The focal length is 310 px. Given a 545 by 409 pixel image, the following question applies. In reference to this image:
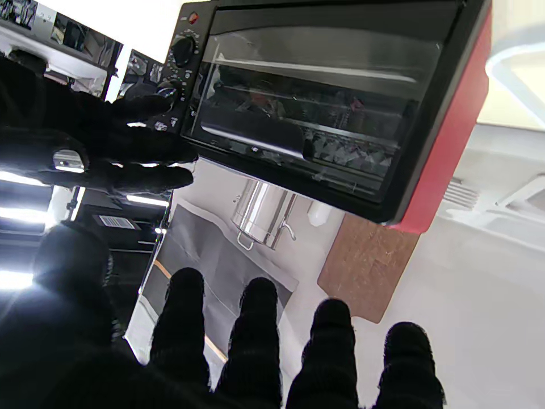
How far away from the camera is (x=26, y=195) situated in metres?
3.372

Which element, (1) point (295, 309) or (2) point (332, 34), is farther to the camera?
(1) point (295, 309)

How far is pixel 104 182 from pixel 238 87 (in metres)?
0.176

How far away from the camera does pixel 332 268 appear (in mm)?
629

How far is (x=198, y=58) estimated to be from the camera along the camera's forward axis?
1.161ft

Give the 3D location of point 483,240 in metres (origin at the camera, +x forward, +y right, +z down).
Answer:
(0.486, 0.322, 0.055)

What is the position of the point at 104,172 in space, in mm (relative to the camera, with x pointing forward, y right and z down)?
(215, -119, -23)

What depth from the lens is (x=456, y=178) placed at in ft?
1.706

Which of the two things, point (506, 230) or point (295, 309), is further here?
point (295, 309)

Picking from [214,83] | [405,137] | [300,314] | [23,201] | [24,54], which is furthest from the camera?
[23,201]

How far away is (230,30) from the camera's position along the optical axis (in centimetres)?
33.8

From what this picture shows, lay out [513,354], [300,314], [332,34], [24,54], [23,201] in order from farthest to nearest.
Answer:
[23,201]
[24,54]
[300,314]
[513,354]
[332,34]

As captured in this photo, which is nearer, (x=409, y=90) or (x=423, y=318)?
(x=409, y=90)

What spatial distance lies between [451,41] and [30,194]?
4.314 metres

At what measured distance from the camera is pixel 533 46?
5.09 inches

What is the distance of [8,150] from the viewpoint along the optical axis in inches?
5.90

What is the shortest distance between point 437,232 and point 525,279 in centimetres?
12.9

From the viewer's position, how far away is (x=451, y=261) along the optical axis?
1.668 feet

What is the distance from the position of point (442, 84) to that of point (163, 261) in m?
1.017

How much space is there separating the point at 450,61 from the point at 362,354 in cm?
52.1

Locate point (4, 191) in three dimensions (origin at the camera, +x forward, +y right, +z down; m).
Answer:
(3.225, -2.925, -0.140)

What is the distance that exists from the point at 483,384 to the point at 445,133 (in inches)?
16.45

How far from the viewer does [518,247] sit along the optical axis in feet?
1.508
